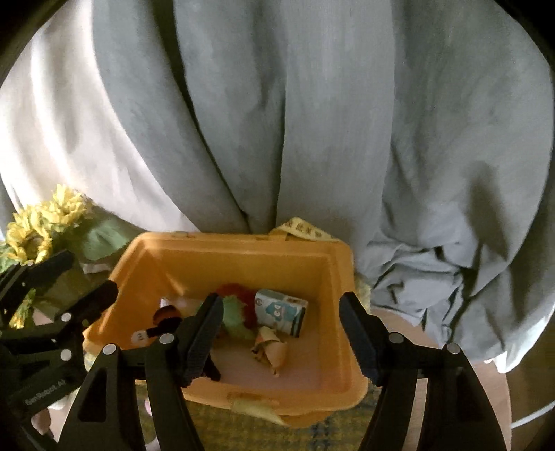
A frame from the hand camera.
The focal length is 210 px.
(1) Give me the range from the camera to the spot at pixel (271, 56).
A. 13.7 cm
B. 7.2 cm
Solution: A
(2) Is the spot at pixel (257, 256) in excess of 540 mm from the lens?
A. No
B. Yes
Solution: A
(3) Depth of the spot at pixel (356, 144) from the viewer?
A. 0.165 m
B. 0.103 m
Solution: A
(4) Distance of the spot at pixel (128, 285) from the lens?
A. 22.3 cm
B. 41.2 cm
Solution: A
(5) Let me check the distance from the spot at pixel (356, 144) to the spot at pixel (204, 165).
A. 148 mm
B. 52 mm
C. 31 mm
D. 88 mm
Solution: A
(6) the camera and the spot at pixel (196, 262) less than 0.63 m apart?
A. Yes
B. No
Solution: A
